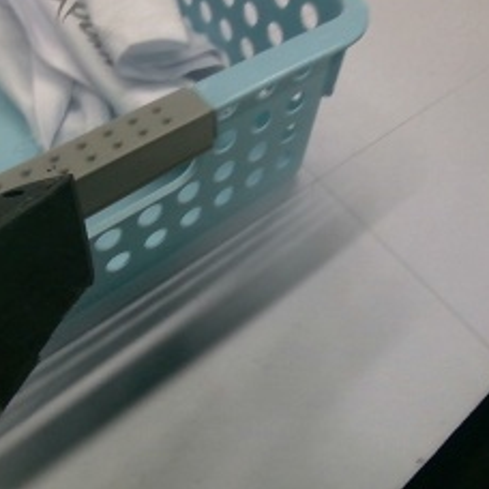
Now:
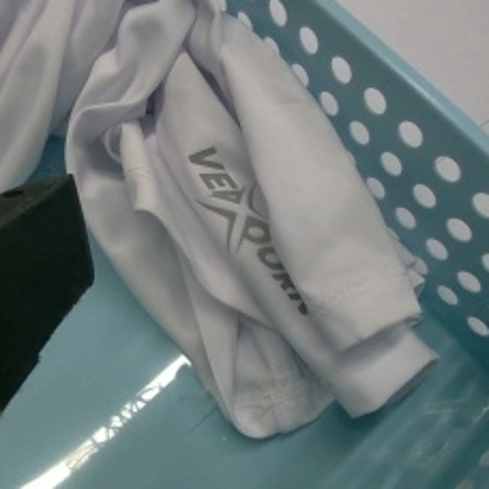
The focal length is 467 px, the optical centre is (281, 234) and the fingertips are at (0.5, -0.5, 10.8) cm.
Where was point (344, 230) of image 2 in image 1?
out of view
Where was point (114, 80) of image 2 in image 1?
out of view
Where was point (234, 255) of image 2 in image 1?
[62, 28]
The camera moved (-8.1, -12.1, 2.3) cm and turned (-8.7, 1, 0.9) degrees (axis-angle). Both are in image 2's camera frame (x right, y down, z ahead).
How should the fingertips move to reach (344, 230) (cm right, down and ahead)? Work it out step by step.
In image 1: out of view, so can't triangulate
Depth ≈ 14.3 cm
Right of the camera = (x − centre x) × depth / focal length = (344 − 281) × 14.3 / 467 = 1.9 cm
Down from the camera = (y − centre y) × depth / focal length = (230 − 234) × 14.3 / 467 = -0.1 cm
Offset = (right, down, depth) − fingertips = (1.9, -0.1, 14.3) − (0.5, -0.5, 10.8) = (1.4, 0.4, 3.5) cm
Would closing now pinch that exact spot? no
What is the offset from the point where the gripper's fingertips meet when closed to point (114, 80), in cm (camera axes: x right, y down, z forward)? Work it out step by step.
In image 1: out of view, so can't triangulate
Depth ≈ 16.5 cm
Right of the camera = (x − centre x) × depth / focal length = (114 − 281) × 16.5 / 467 = -5.9 cm
Down from the camera = (y − centre y) × depth / focal length = (80 − 234) × 16.5 / 467 = -5.4 cm
Offset = (right, down, depth) − fingertips = (-5.9, -5.4, 16.5) − (0.5, -0.5, 10.8) = (-6.4, -4.9, 5.7) cm
Would closing now pinch that exact spot? no
